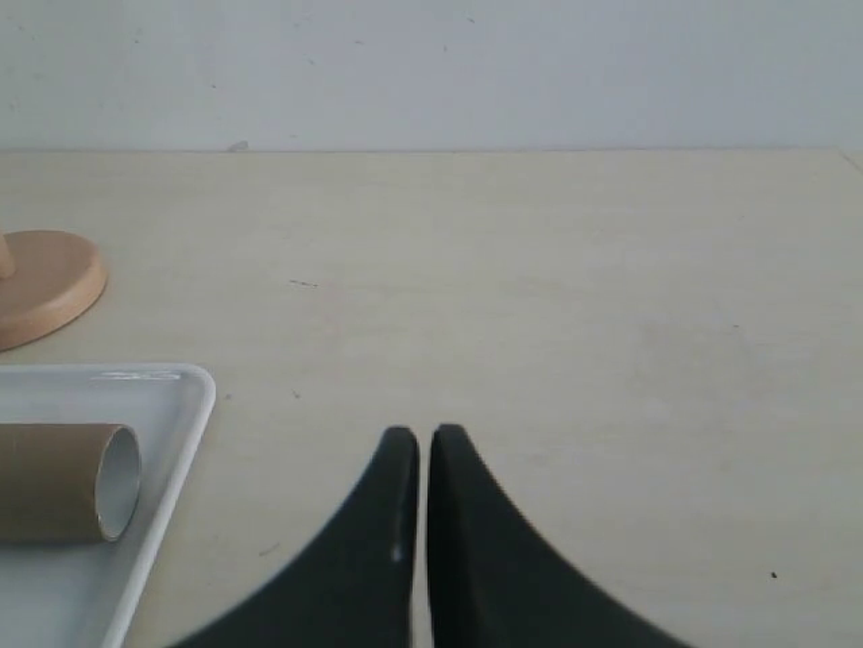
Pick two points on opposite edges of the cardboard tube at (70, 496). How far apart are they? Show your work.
Actual size: about 5.1 cm
Edges: (70, 424), (70, 542)
Apparent size = 542 - 424 = 118 px
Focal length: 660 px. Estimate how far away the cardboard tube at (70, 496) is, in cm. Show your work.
Depth = focal length * actual size / apparent size = 660 * 5.1 / 118 = 28.5 cm
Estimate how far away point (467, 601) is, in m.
0.07
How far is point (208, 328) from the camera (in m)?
0.44
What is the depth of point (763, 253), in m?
0.51
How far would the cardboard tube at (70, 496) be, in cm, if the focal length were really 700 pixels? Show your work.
Depth = focal length * actual size / apparent size = 700 * 5.1 / 118 = 30.3 cm
